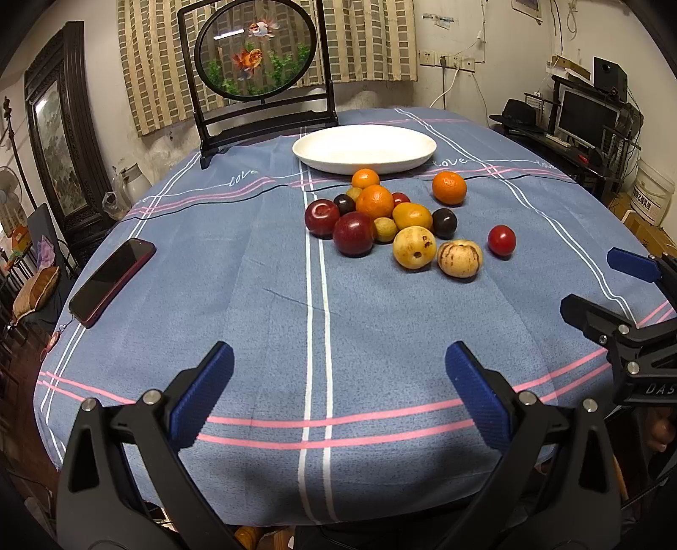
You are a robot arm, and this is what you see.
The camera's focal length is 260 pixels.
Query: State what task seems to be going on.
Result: The grippers seem to be about to pick up the fruit, perhaps to place it on the white plate.
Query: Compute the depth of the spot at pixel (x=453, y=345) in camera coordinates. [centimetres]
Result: Somewhere near 10.3 cm.
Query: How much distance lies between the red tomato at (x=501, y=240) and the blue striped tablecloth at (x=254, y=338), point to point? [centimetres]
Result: It comes to 23.9 cm.
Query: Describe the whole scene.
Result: A table covered with a blue cloth with white and pink stripes holds a cluster of colourful fruit, an empty white plate, a dark phone and a black-framed stand with an oval fish decoration. Black gripper jaws with blue pads reach in from the bottom and right edges. Behind the table are patterned curtains, a tall dark carved frame on the left and a desk with a monitor on the right.
